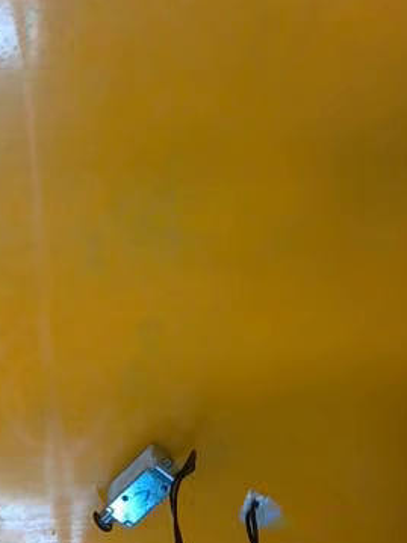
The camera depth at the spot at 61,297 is 15.8cm.
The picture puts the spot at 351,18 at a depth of 14.9cm.
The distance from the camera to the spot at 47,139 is 14.8cm.
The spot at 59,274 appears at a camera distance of 15.7cm.
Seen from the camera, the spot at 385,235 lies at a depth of 16.3cm.
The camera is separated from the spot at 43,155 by 14.9cm.
